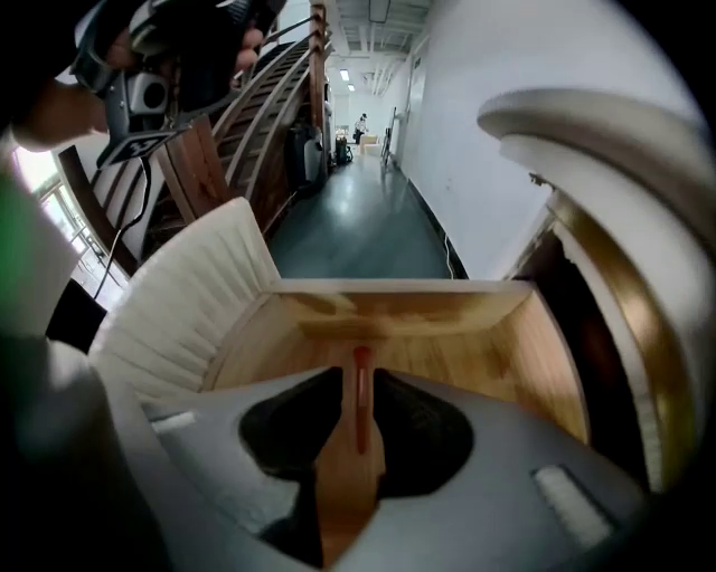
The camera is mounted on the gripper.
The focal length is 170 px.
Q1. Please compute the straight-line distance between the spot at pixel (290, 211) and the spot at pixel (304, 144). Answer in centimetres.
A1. 70.2 cm.

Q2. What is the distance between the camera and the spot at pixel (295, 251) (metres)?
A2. 1.135 m.

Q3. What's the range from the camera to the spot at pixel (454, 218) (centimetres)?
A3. 117.2 cm.

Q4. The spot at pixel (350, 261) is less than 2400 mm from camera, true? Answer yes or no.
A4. Yes.

